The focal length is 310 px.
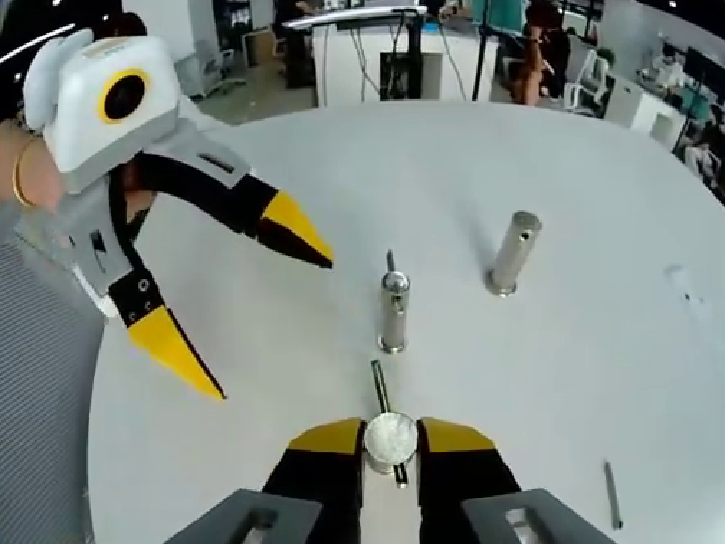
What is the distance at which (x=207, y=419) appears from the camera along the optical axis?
6.16 inches

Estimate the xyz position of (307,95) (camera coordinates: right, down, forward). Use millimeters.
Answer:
(-585, -1823, 2752)

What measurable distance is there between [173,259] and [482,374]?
0.899 ft

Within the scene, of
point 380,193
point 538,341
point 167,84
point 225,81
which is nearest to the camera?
point 167,84

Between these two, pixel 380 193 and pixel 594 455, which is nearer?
pixel 594 455

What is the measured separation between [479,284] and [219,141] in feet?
1.400

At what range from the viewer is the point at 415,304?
205 millimetres

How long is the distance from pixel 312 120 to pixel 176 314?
351 millimetres

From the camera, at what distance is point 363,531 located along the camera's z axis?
4.52 inches

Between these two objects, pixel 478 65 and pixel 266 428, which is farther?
pixel 478 65

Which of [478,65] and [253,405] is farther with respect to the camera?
[478,65]

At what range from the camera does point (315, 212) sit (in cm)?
27.5

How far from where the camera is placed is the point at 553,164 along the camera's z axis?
13.23 inches

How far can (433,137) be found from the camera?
373 mm

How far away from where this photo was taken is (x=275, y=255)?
9.54 inches

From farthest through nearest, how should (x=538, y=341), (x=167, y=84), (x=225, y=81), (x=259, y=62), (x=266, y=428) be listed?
(x=259, y=62), (x=225, y=81), (x=538, y=341), (x=266, y=428), (x=167, y=84)

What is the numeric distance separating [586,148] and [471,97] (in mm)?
1667

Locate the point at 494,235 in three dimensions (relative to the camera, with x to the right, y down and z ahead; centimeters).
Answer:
(11.4, -3.3, 24.7)

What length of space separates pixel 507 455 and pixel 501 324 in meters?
0.089

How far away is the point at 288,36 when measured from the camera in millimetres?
2737

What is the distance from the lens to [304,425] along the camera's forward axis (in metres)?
0.156

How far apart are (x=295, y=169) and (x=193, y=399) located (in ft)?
0.855

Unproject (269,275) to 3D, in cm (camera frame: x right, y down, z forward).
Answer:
(-7.2, 0.2, 22.9)
